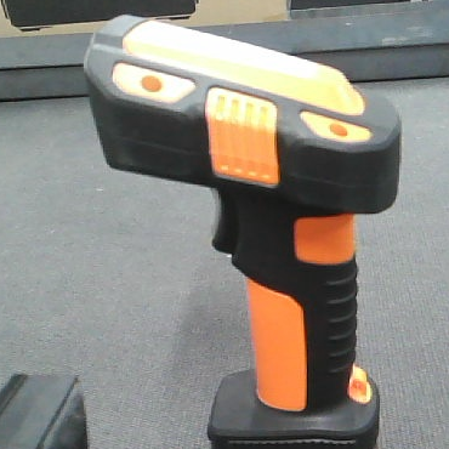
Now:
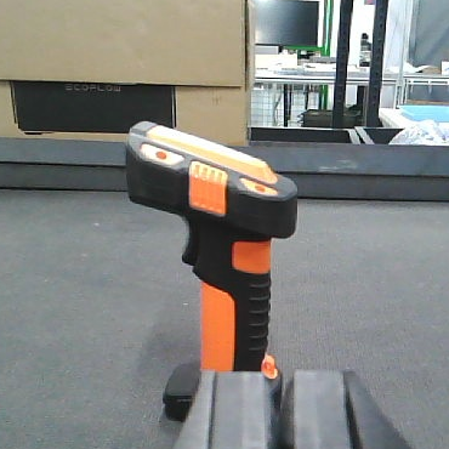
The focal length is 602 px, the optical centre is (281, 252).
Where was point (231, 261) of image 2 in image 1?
[292, 250]
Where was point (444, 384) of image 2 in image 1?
out of view
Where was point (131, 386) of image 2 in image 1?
[164, 402]
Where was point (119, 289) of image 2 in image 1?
[144, 238]
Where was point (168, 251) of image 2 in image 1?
hidden
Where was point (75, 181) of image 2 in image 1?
[87, 85]
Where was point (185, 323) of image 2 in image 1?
[230, 287]
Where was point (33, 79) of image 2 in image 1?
out of view
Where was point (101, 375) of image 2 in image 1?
[123, 385]
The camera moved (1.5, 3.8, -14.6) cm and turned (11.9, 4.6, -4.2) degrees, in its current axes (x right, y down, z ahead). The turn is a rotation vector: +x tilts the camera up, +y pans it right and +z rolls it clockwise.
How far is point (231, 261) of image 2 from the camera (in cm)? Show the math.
Same point in image 1: (292, 250)
Lens distortion: small
Corrected for the turn = (292, 250) rotated by (-11.9, -4.6, 4.2) degrees = (239, 376)
Shift in y = 376 − 261 = 115 px
Pixels from centre = 376 − 252 = 124 px
Depth = (focal length × move down − pixels from centre × move ahead) ÷ shift = (602 × 3.8 − 124 × (-14.6)) ÷ 115 = (2287.6 − (-1810.4)) ÷ 115 = 4098 ÷ 115 = 35.6 cm
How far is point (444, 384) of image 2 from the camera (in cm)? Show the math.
Same point in image 1: out of view, so can't triangulate
Depth by eye ≈ 43.9 cm
